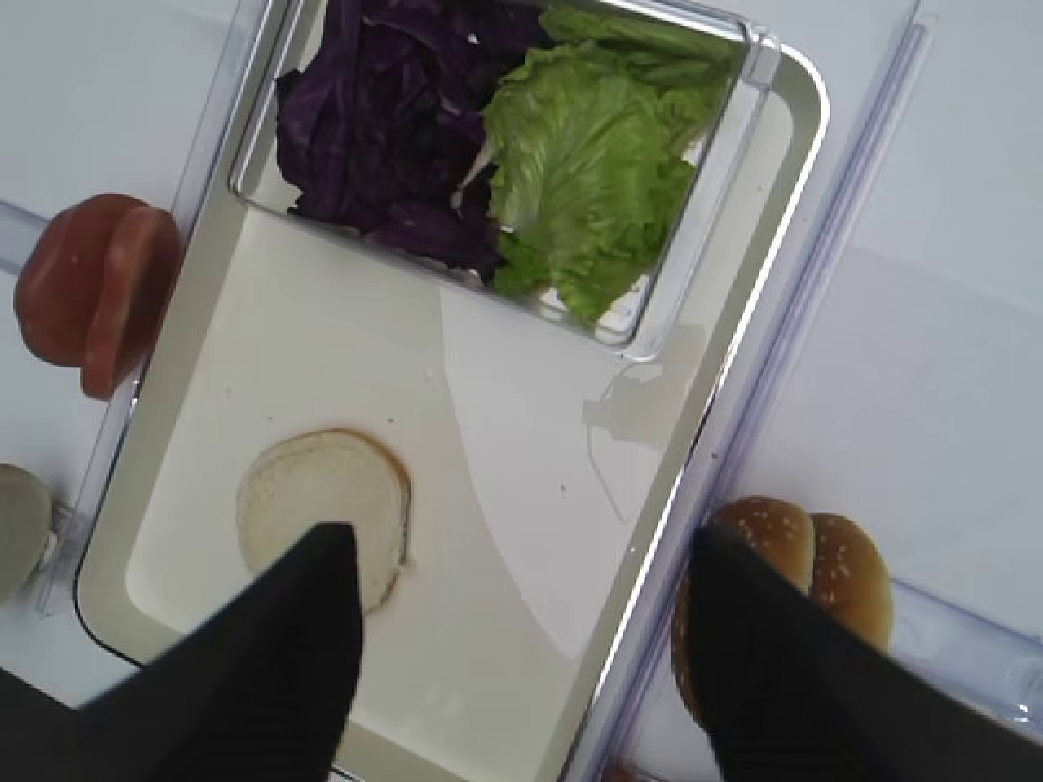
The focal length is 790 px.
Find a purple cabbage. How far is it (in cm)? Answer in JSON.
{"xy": [378, 129], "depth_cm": 35.0}
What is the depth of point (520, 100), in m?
0.34
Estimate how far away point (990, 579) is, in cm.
33.4
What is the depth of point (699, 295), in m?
0.35
